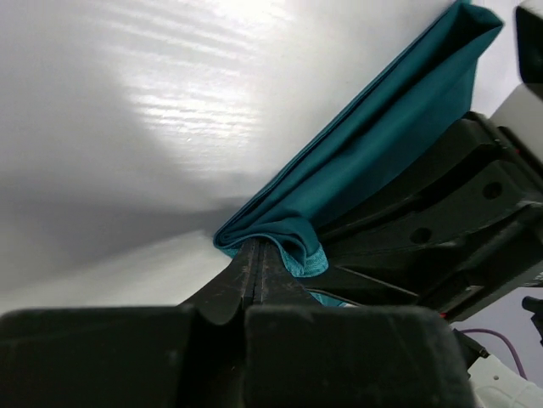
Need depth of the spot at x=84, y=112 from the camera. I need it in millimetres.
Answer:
93 millimetres.
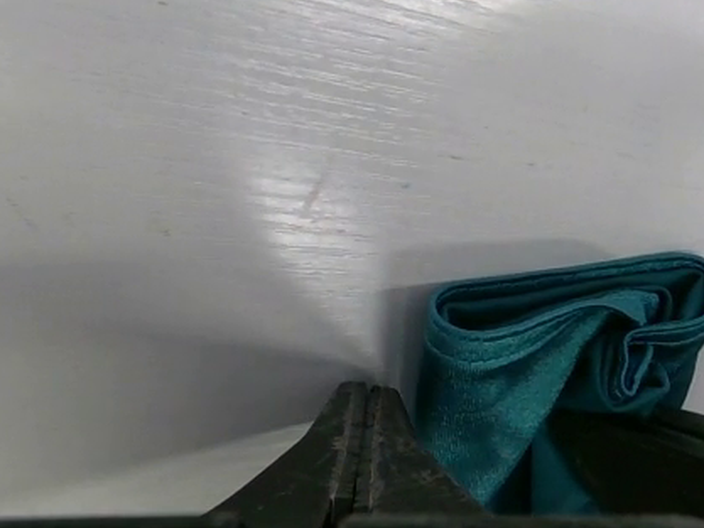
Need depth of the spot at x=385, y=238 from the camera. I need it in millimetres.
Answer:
134 millimetres.
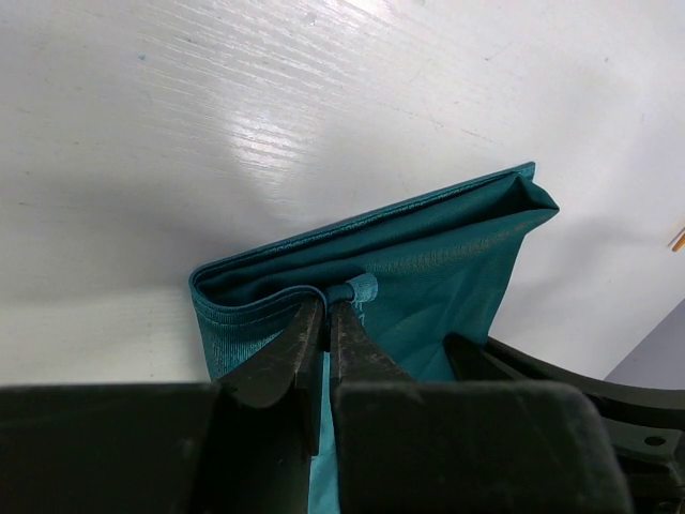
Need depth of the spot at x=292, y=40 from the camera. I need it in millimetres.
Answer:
108 millimetres.
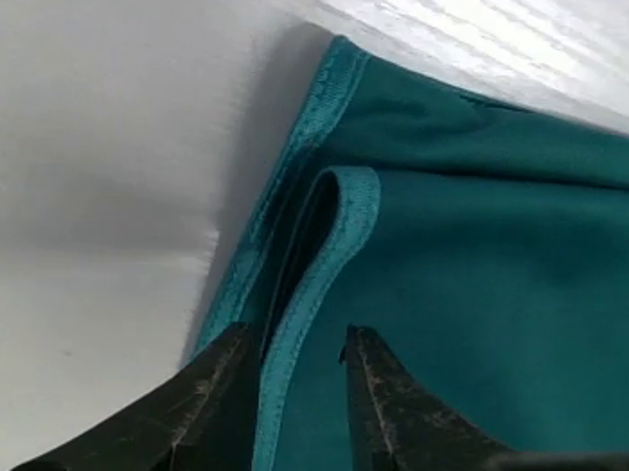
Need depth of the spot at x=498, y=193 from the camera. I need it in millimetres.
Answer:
177 millimetres.
